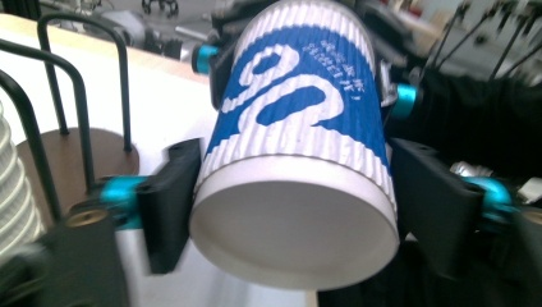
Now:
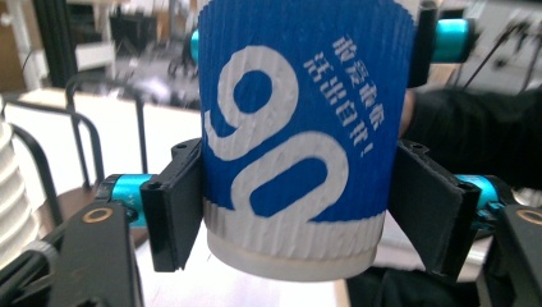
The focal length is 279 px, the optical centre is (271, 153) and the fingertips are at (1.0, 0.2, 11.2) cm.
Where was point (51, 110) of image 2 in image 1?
[30, 54]
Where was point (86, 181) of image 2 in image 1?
[63, 127]
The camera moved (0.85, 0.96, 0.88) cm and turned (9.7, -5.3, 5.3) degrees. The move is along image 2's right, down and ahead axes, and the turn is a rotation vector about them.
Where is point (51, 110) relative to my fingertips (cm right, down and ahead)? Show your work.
In image 1: (30, 54)
Lens distortion: small
Corrected for the turn = (30, 54) rotated by (-9.7, 5.3, -5.3) degrees = (74, 128)
Shift in x = 74 − 51 = 23 px
Pixels from centre = 74 − 271 = -197 px
Depth = (focal length × move right − pixels from centre × move ahead) ÷ shift = (279 × 0.85 − (-197) × 0.88) ÷ 23 = (237.15 − (-173.36)) ÷ 23 = 410.51 ÷ 23 = 17.8 cm
Right of the camera ≈ -14.2 cm
Down from the camera ≈ -2.8 cm
Offset = (right, down, depth) − fingertips = (-14.2, -2.8, 17.8) − (1.0, 0.2, 11.2) = (-15.2, -3.0, 6.6) cm
Would the fingertips close on that exact spot? no
